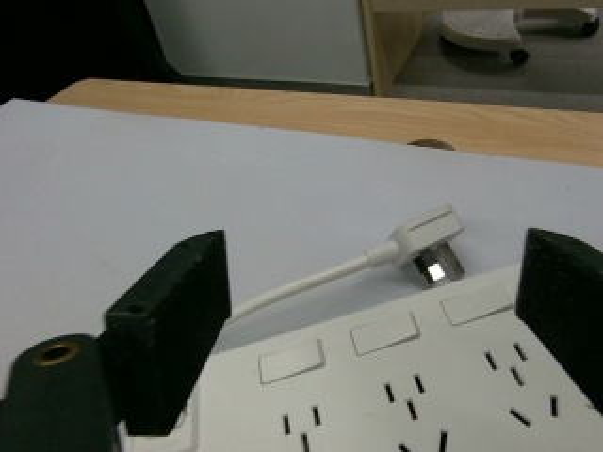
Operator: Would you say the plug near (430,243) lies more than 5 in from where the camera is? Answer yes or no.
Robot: yes
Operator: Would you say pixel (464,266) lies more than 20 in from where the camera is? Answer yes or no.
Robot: no
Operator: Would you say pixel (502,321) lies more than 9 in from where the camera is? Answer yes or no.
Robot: no
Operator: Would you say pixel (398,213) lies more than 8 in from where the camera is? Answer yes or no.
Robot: yes
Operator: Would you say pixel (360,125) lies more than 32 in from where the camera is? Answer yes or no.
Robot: no
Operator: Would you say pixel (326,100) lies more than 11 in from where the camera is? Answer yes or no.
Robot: yes
